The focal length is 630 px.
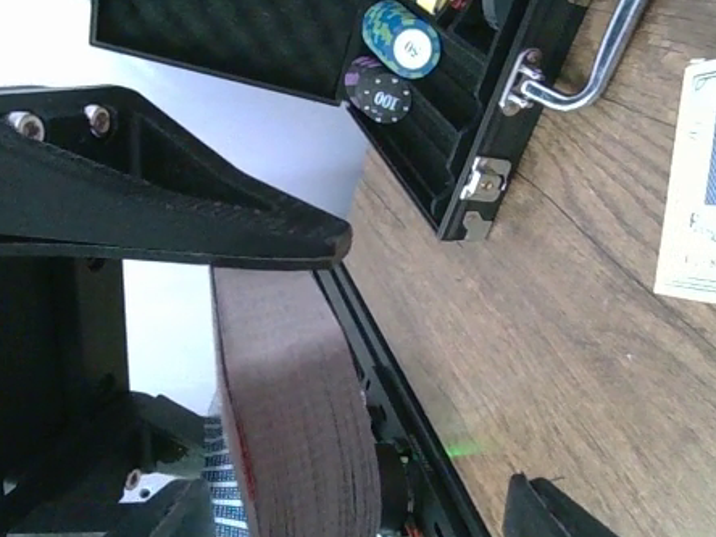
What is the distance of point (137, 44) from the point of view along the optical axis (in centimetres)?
50.1

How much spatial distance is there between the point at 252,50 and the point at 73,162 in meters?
0.439

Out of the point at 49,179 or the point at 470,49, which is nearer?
the point at 49,179

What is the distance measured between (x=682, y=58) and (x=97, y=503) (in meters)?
0.275

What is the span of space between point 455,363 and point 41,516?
313 mm

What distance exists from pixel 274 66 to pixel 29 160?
446mm

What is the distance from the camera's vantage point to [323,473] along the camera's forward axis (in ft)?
0.284

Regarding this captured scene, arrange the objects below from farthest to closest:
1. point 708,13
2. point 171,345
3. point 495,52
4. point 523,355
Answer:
point 171,345, point 523,355, point 495,52, point 708,13

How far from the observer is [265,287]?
0.343 ft

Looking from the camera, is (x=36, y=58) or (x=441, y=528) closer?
(x=441, y=528)

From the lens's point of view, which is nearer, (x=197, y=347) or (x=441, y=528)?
(x=441, y=528)

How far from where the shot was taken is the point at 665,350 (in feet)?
0.876

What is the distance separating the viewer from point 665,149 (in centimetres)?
27.4

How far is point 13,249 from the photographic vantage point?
110mm

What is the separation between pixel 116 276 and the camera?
17.3cm

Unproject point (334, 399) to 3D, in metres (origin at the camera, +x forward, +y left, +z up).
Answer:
(0.087, 0.003, -0.018)

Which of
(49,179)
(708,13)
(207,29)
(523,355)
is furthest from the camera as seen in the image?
(207,29)

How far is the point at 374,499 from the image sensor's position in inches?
3.68

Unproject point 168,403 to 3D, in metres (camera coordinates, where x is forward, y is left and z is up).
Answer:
(0.184, 0.056, -0.040)

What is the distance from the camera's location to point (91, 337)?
167mm

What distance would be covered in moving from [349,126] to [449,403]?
31.4 centimetres

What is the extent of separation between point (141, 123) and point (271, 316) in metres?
0.074

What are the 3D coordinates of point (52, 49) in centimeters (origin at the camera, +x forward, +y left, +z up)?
(51.1, 24.9, 17.9)
